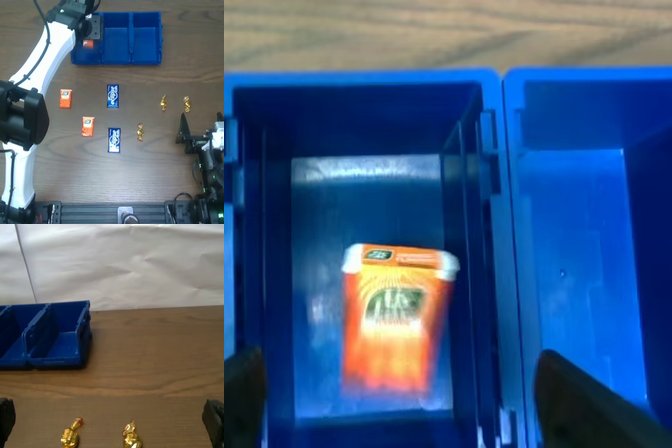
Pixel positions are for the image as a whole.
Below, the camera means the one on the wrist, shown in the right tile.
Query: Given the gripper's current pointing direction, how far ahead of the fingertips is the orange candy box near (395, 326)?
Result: Moving straight along its axis, the tool tip reaches the level of the orange candy box near (395, 326) after 5.7 cm.
